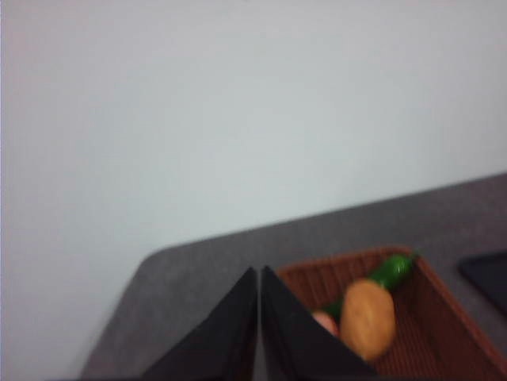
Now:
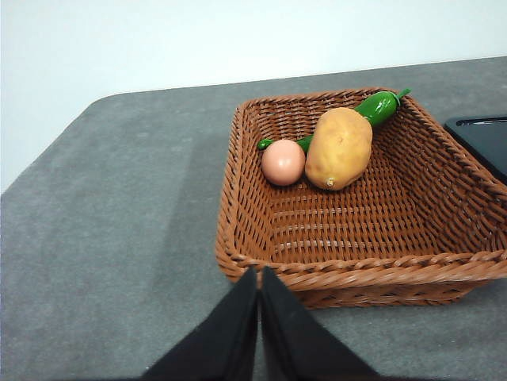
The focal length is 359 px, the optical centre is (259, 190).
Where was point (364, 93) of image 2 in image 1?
[380, 254]
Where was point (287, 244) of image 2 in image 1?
out of view
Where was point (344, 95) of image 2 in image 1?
[363, 257]
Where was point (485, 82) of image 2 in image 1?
[490, 207]
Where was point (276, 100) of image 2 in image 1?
[305, 266]
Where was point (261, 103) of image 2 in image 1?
[292, 270]
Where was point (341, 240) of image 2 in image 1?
out of view
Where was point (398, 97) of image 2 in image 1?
[410, 259]
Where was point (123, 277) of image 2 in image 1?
out of view
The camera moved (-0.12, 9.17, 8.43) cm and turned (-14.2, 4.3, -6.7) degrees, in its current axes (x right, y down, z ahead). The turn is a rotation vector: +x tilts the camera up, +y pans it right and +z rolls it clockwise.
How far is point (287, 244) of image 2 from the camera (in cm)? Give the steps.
Same point in image 1: out of view, so can't triangulate
Estimated depth: about 29.4 cm
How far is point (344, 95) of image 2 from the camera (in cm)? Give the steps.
Same point in image 1: (363, 257)
Lens distortion: small
Without the rotation = (363, 257) rotated by (14.2, -4.3, 6.7) degrees = (330, 177)
Disparity in y = 177 - 95 = 82 px
Pixels from centre = 177 - 190 = -13 px
Depth = (focal length * move down - pixels from centre * move ahead) / disparity = (359 * 9.17 - (-13) * 8.43) / 82 = (3292.03 - (-109.59)) / 82 = 3401.62 / 82 = 41.5 cm
